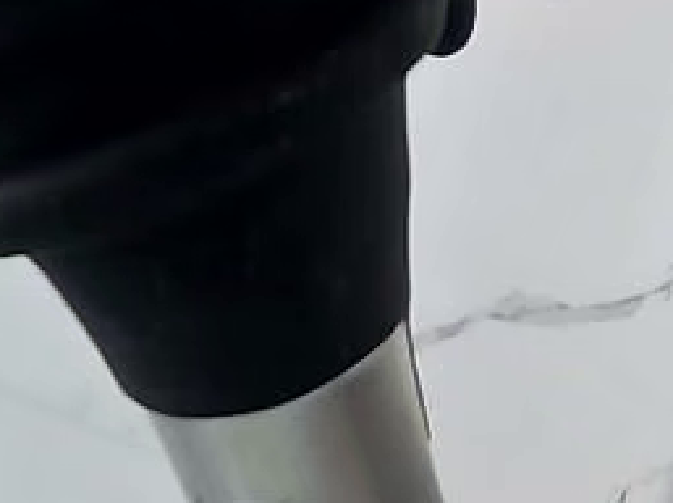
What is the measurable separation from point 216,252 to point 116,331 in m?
0.010

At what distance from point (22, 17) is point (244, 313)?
25 mm

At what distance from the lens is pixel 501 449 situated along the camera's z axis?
485 mm

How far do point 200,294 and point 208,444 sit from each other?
0.56 inches

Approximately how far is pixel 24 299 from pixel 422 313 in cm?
25.0

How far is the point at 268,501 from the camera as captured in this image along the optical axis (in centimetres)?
6.6

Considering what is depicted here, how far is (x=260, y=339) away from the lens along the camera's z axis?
5.8 centimetres

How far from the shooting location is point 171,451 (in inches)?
2.55

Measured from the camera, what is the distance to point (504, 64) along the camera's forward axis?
51.2cm

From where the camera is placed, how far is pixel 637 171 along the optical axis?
19.83 inches

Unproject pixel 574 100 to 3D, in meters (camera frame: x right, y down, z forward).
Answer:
(0.143, -0.091, 0.509)

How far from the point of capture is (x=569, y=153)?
505 mm

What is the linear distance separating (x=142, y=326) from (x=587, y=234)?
472 mm

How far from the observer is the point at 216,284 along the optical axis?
0.055 meters

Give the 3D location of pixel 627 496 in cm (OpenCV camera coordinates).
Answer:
(16.5, 14.2, 48.0)

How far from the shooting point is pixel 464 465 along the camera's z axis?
1.590ft

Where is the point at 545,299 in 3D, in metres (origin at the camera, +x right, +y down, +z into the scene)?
(0.123, 0.029, 0.495)
